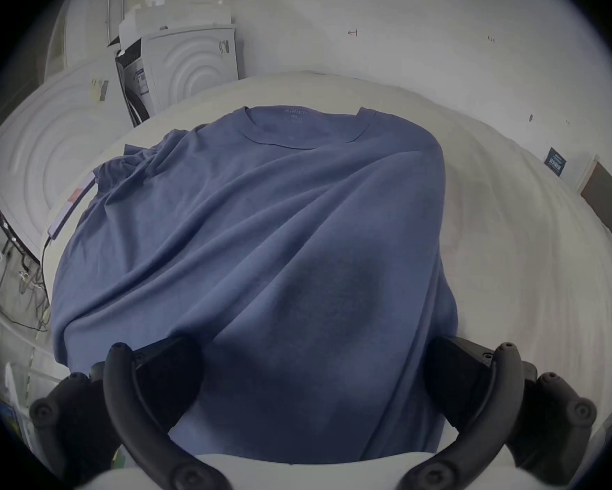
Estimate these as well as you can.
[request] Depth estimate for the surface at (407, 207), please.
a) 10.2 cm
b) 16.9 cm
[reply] a
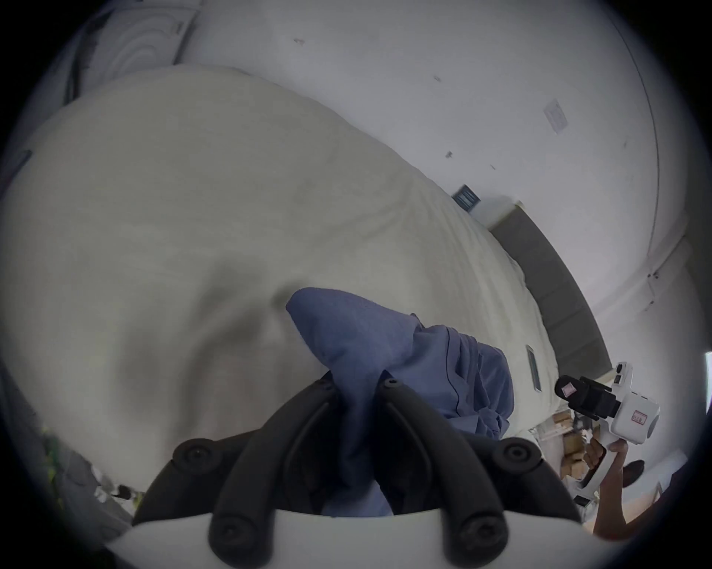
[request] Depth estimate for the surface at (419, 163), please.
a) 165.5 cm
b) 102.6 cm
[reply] b
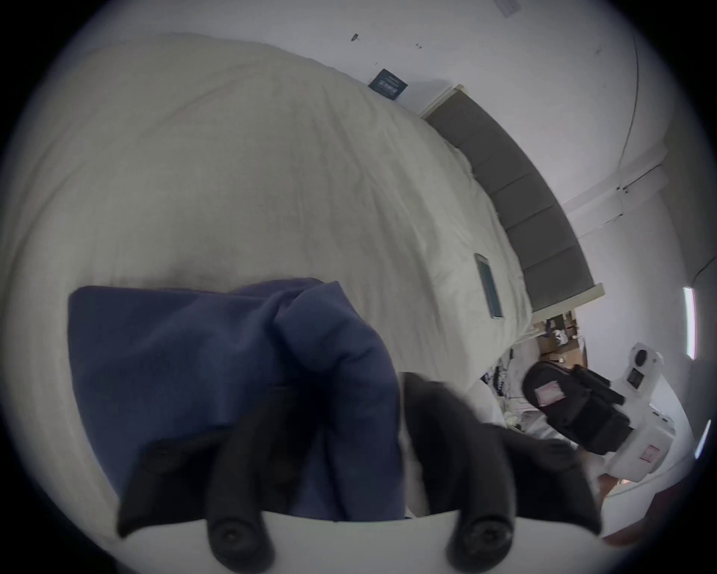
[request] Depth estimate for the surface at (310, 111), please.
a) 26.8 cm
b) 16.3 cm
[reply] a
